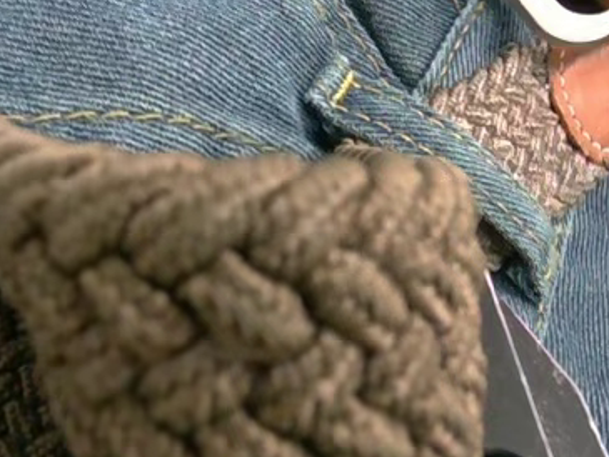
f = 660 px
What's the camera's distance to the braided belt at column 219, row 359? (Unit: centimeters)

roughly 4.8 cm

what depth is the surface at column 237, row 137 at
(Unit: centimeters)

roughly 9.9 cm

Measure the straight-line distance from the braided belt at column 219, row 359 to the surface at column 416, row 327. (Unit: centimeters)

roughly 1.5 cm

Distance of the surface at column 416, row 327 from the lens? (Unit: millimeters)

roughly 52 mm

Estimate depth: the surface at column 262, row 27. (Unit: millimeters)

roughly 106 mm

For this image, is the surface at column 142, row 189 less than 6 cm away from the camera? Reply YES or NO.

YES

